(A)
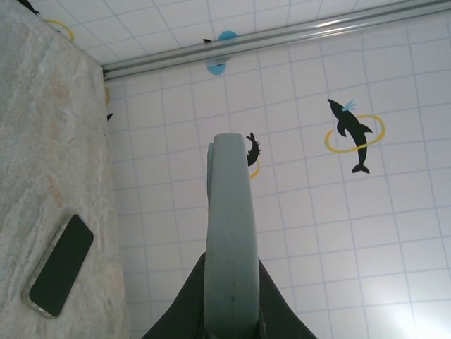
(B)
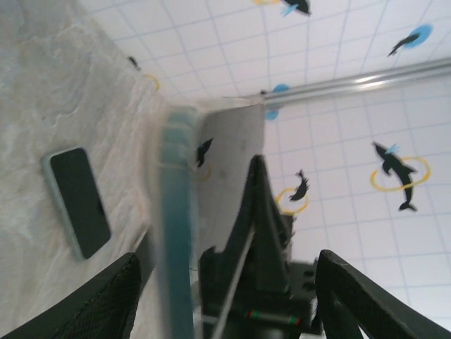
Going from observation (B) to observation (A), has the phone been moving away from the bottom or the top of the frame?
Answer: the top
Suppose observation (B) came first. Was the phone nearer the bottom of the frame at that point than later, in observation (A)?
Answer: no
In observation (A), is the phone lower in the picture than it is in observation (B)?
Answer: yes
